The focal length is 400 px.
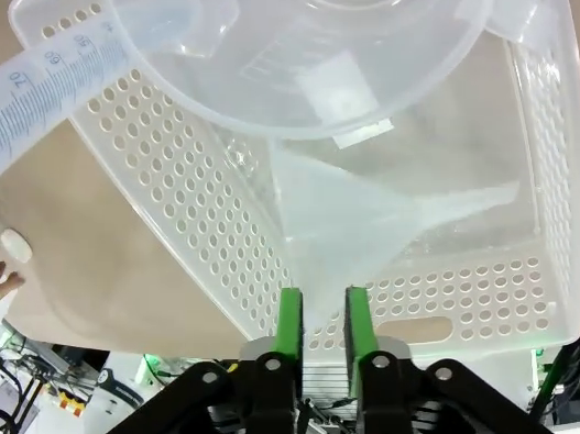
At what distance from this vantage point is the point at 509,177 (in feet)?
0.70

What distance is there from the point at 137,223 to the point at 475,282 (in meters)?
0.29

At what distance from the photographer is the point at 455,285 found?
0.837ft

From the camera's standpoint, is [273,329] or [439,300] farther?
[273,329]

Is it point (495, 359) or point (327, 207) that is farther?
point (495, 359)

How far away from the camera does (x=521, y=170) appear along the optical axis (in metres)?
0.21

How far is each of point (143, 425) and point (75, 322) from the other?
0.62 m

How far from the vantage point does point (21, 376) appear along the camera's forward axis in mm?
1747

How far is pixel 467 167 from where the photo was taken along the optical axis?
218 mm

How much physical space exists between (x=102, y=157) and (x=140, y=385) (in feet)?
2.69

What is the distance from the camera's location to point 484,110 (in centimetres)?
19.2

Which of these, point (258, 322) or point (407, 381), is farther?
point (258, 322)

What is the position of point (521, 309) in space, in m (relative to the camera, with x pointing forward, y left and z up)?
(0.215, -0.144, -0.059)

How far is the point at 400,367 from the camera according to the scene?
0.326ft

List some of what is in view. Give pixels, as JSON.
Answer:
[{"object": "clear funnel", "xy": [380, 217]}]

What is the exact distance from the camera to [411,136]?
0.22m

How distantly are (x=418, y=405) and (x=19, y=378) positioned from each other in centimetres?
238.7

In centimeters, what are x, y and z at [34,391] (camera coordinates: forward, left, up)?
(178.0, 145.8, -98.8)
